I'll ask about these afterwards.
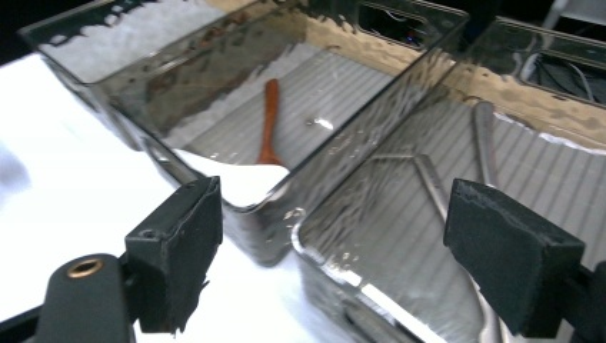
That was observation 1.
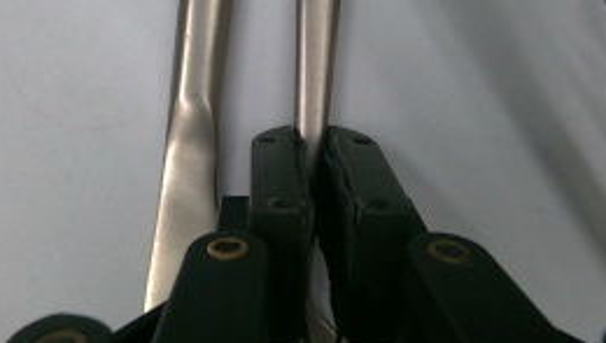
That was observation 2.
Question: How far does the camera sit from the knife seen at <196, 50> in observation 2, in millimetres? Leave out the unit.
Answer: 101

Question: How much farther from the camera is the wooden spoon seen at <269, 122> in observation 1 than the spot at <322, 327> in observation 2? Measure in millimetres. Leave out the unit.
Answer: 200

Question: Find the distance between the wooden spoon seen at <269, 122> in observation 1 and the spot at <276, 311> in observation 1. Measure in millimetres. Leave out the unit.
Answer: 165

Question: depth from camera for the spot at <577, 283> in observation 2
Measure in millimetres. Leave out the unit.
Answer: 115

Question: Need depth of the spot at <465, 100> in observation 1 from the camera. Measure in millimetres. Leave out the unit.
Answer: 301

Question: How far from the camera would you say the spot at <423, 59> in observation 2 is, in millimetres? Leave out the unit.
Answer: 107

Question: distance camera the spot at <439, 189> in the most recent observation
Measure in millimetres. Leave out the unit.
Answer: 110

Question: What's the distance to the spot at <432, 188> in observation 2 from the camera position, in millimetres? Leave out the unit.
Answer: 110

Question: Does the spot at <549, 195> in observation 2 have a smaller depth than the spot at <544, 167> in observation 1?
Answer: Yes.

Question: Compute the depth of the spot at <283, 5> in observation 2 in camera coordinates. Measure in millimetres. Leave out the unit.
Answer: 103

